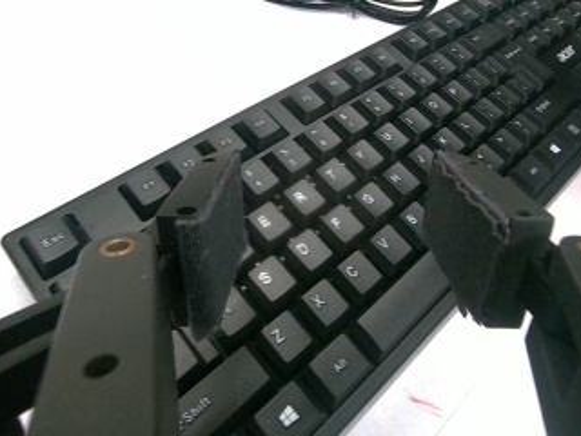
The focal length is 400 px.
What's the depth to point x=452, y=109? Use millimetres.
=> 202 millimetres
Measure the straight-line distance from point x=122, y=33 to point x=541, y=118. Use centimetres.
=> 24.1 centimetres
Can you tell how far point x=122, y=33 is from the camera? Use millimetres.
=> 228 millimetres
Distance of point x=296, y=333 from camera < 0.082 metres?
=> No
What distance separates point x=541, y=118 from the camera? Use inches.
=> 8.3 inches
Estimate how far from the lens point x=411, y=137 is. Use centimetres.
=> 19.2 centimetres
